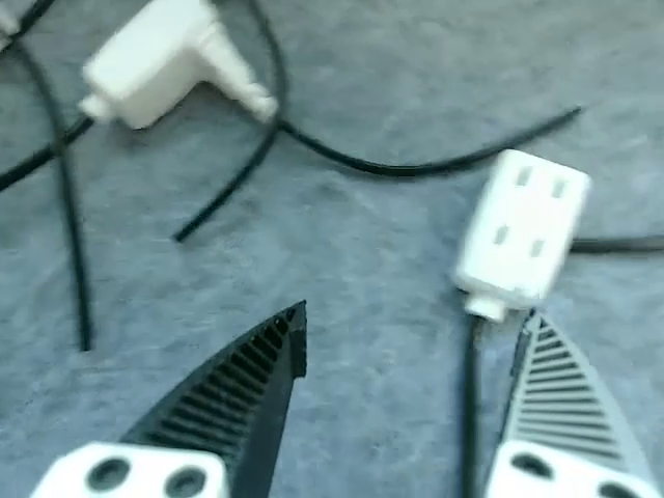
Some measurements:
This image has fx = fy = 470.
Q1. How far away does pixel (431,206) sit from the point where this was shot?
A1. 177 millimetres

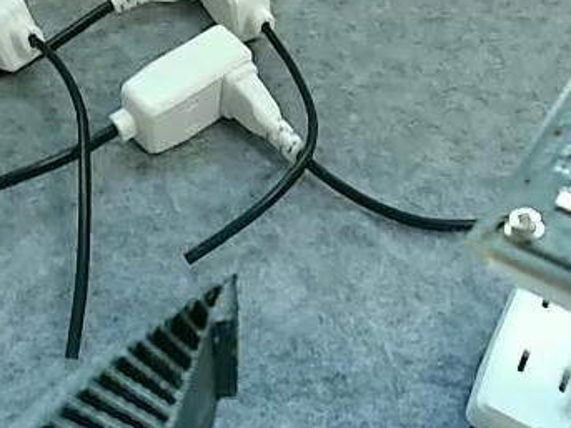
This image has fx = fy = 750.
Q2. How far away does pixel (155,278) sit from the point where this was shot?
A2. 246 millimetres

